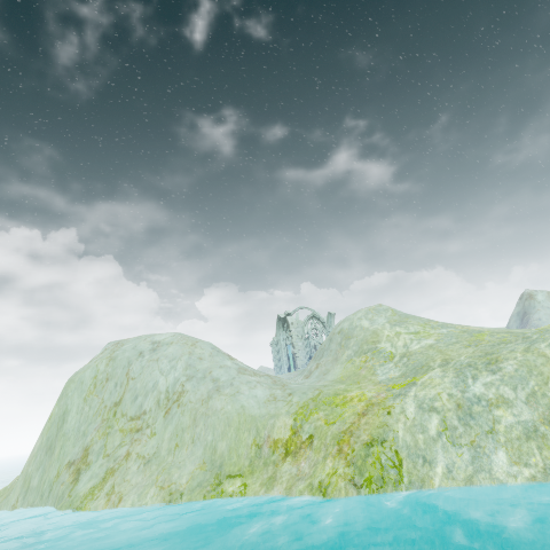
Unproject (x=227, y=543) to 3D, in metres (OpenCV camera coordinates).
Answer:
(-1.43, 8.18, 11.20)

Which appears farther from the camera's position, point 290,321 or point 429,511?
point 290,321

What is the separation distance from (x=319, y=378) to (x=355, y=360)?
2438mm

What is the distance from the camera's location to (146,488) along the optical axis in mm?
14537

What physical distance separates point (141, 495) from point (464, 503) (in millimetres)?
11452

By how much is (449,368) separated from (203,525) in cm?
1004

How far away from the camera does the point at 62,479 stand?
17.4 meters

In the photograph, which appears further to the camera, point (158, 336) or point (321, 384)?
point (158, 336)

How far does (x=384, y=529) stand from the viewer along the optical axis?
9589 millimetres

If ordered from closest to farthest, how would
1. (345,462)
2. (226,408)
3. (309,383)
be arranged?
(345,462) → (226,408) → (309,383)

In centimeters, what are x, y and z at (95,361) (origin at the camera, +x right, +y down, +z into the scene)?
(-1108, 550, 2288)

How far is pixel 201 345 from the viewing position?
21670mm

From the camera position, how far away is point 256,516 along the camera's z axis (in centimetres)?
1174

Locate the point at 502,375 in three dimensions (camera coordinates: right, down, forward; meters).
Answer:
(7.39, 3.34, 11.87)

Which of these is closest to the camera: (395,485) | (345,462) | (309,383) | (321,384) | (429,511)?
(429,511)

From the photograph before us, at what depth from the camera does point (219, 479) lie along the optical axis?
1382 centimetres

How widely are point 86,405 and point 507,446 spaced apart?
19.6 m

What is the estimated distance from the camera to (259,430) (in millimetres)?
14816

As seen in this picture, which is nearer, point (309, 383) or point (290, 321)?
point (309, 383)

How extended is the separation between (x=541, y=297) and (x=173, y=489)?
2468 inches

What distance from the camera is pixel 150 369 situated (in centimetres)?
2031

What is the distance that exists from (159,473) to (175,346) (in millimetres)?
7836

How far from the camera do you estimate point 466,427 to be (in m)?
10.9
